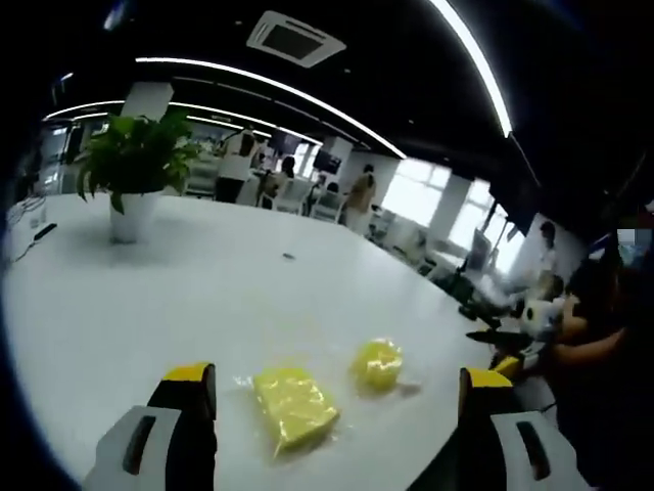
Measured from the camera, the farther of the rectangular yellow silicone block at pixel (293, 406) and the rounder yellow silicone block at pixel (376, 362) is the rounder yellow silicone block.
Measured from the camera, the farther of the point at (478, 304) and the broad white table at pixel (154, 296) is the point at (478, 304).
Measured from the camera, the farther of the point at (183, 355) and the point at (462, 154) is the point at (462, 154).
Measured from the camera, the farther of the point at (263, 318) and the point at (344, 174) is the point at (344, 174).
